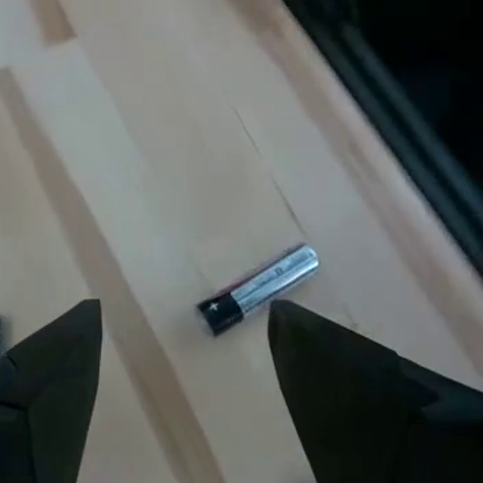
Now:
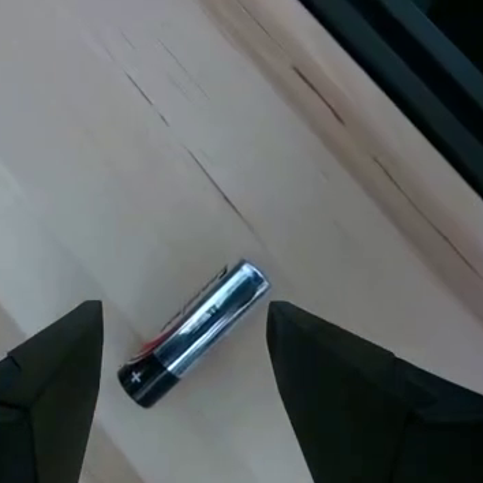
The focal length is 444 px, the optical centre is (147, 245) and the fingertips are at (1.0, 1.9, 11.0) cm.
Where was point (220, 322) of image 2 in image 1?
[283, 280]
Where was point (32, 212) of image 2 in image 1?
[152, 185]
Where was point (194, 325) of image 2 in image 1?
[264, 278]
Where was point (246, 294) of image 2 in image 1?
[304, 264]
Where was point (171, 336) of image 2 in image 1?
[245, 283]
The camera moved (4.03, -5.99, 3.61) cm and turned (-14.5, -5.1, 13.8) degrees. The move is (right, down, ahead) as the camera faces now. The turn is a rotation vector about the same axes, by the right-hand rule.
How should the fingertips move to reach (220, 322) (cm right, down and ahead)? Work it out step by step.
Match in image 1: (283, 280)
Lens distortion: small
With the camera's turn undone = (283, 280) rotated by (14.5, 5.1, -13.8) degrees = (322, 126)
Parallax in y = 126 - 322 = -196 px
Pixels from centre = 126 - 245 = -119 px
Depth = (focal length * move down - pixels from centre * move ahead) / parallax = (444 * (-5.99) - (-119) * 3.61) / (-196) = (-2659.56 - (-429.59)) / (-196) = -2229.97 / (-196) = 11.4 cm
Right of the camera = (x - centre x) * depth / focal length = (220 - 147) * 11.4 / 444 = 1.9 cm
Down from the camera = (y - centre y) * depth / focal length = (322 - 245) * 11.4 / 444 = 2.0 cm
Offset = (right, down, depth) - fingertips = (1.9, 2.0, 11.4) - (1.0, 1.9, 11.0) = (0.9, 0.1, 0.4) cm
Between the fingers? yes
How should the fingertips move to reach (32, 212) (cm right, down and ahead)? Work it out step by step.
Match in image 1: (152, 185)
Lens distortion: small
With the camera's turn undone = (152, 185) rotated by (14.5, 5.1, -13.8) degrees = (163, 60)
Parallax in y = 60 - 212 = -152 px
Pixels from centre = 60 - 245 = -185 px
Depth = (focal length * move down - pixels from centre * move ahead) / parallax = (444 * (-5.99) - (-185) * 3.61) / (-152) = (-2659.56 - (-667.85)) / (-152) = -1991.71 / (-152) = 13.1 cm
Right of the camera = (x - centre x) * depth / focal length = (32 - 147) * 13.1 / 444 = -3.4 cm
Down from the camera = (y - centre y) * depth / focal length = (212 - 245) * 13.1 / 444 = -1.0 cm
Offset = (right, down, depth) - fingertips = (-3.4, -1.0, 13.1) - (1.0, 1.9, 11.0) = (-4.4, -2.9, 2.1) cm
Between the fingers? no
